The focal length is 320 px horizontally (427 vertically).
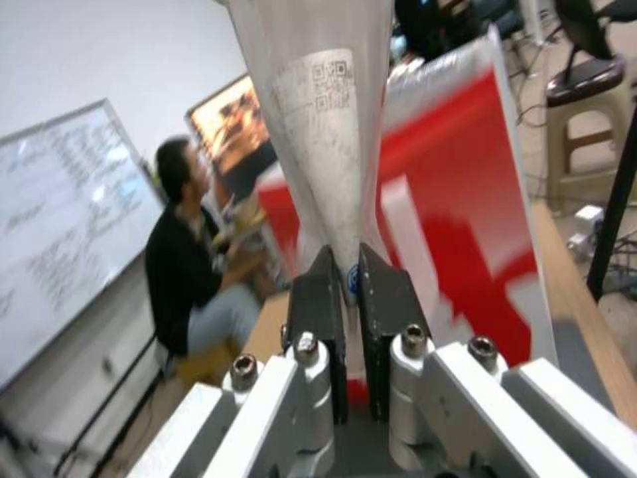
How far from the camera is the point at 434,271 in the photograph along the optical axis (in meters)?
0.330

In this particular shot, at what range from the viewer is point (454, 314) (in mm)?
344

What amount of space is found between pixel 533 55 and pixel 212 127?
3028 millimetres

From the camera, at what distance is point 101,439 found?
2.163 m

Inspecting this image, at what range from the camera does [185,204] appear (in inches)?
63.72

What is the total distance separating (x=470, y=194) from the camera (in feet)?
0.950

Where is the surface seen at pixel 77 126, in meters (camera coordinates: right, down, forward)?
(-1.673, -0.609, 2.235)

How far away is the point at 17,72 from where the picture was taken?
203.7 cm

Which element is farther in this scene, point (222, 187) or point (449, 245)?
point (222, 187)

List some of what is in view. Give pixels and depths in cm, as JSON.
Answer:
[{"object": "takeout bag", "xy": [464, 219], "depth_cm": 30.0}, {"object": "cup", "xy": [326, 133], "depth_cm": 12.7}]

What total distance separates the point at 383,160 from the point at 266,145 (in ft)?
4.158

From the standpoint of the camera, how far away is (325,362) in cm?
9.2

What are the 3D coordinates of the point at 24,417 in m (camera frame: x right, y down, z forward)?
(-1.678, 0.756, 1.839)

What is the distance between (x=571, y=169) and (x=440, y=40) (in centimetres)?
83.8

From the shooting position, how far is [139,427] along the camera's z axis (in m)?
2.272

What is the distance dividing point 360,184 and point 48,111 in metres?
2.784

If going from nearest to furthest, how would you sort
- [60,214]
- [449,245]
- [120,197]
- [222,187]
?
[449,245] → [222,187] → [60,214] → [120,197]

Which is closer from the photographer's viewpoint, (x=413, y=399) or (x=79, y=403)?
(x=413, y=399)
